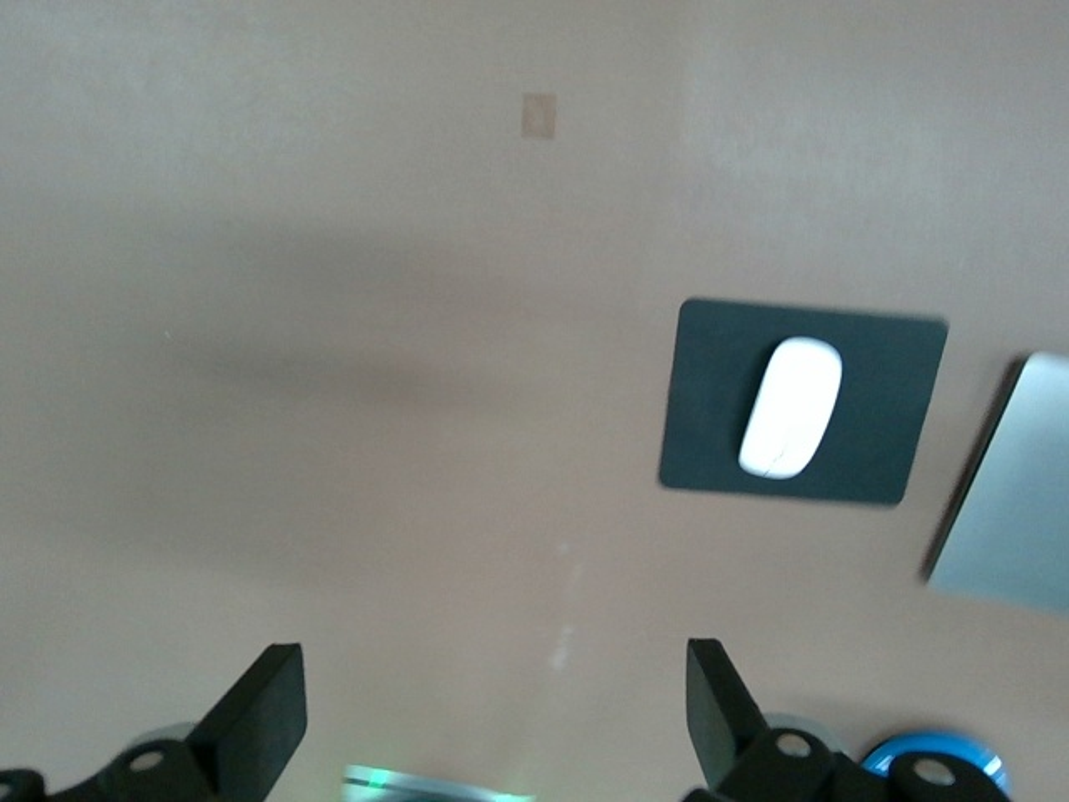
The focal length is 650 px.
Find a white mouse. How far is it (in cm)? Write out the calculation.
Location: (804, 375)
Edge pixels: (770, 476), (815, 340)
Span in pixels = sqrt((815 - 770)**2 + (476 - 340)**2) = 143 px
Physical span ~ 11.5 cm
Depth = focal length * physical span / span in pixels = 650 * 11.5 / 143 = 52.3 cm
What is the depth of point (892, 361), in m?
0.507
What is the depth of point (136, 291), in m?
0.519
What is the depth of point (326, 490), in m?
0.569
